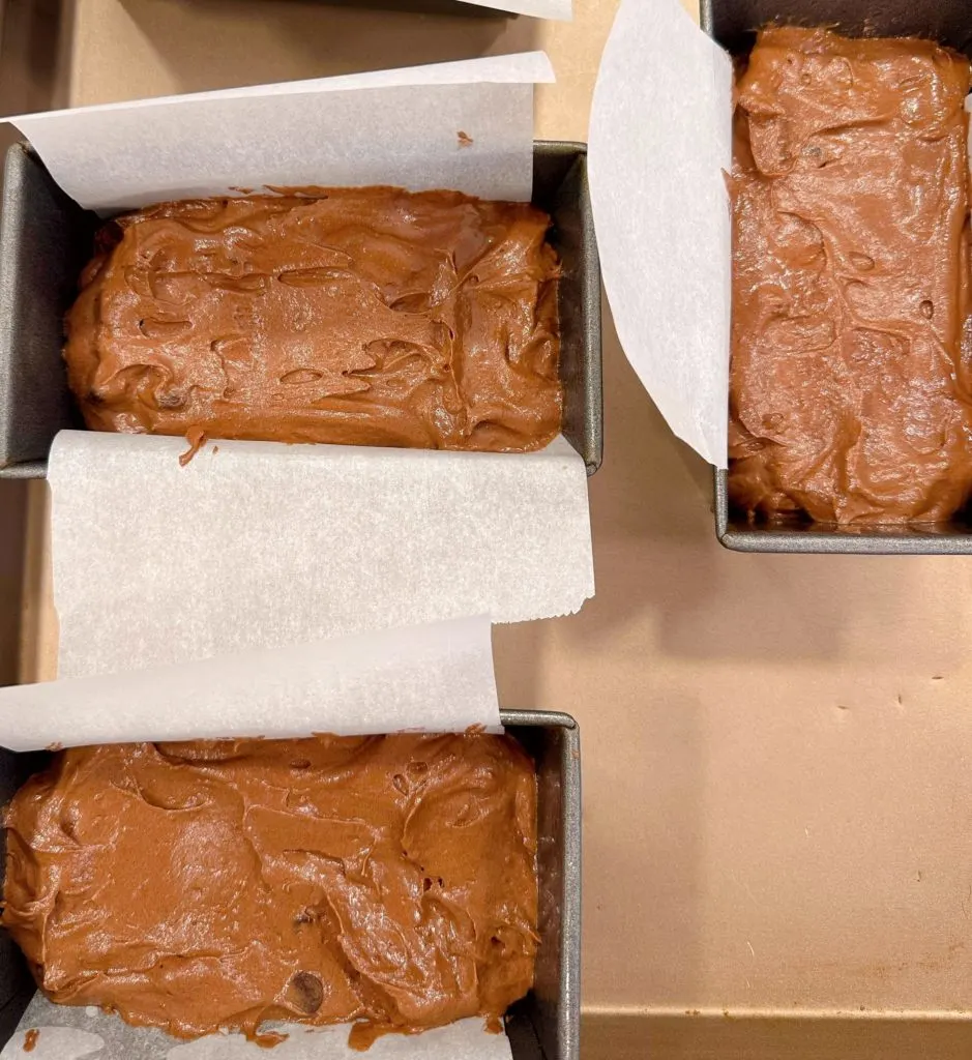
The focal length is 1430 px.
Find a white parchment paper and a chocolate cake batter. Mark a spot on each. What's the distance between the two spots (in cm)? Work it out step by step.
White parchment paper: at (298, 541), depth ≈ 35.4 cm
Chocolate cake batter: at (323, 319), depth ≈ 36.3 cm
Difference across the image ≈ 5.7 cm
Depth difference = 36.3 - 35.4 = 0.9 cm
Straight-line distance = √(difference across the image² + depth difference²) = √(5.7² + 0.9²) = 5.8 cm
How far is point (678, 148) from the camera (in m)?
0.345
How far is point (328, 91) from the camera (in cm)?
34.4
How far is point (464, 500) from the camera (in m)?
0.354
